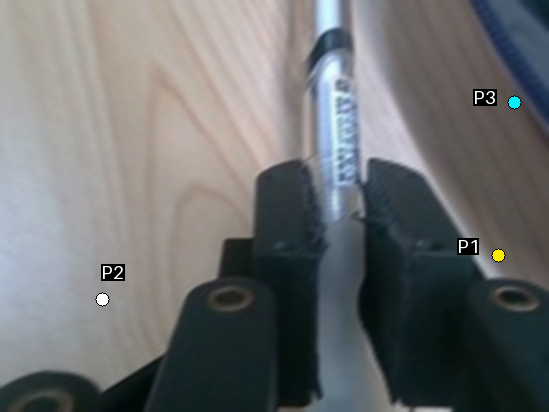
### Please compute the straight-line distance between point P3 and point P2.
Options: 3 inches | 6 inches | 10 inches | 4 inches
4 inches

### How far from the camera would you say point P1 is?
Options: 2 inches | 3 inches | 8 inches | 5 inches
5 inches

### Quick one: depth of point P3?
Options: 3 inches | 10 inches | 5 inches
5 inches

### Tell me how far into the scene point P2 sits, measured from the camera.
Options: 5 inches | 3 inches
5 inches

